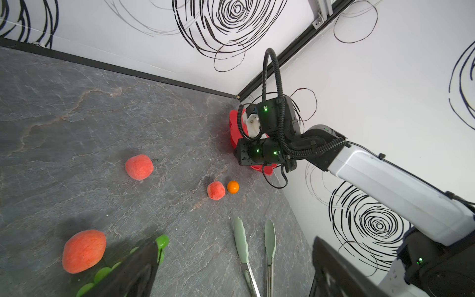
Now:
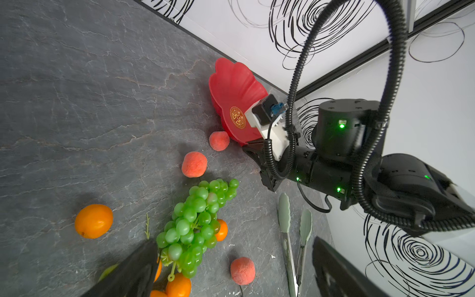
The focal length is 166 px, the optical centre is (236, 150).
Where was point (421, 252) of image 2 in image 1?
[379, 226]
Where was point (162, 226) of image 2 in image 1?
out of view
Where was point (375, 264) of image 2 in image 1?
[345, 246]
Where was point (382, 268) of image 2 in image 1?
[351, 249]
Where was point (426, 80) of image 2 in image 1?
[354, 60]
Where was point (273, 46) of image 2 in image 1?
[195, 51]
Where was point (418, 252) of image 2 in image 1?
[377, 226]
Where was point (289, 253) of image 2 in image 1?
[252, 285]
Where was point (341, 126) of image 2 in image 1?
moved
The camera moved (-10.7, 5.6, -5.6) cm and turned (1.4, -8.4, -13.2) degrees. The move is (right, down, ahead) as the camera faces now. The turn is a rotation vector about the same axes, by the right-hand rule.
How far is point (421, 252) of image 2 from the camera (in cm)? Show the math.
Same point in image 1: (379, 226)
Lens distortion: small, but non-square pixels can throw off triangulation
Estimated depth ≈ 54.1 cm
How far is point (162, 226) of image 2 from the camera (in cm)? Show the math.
Same point in image 1: out of view, so can't triangulate
Estimated depth ≈ 24.4 cm
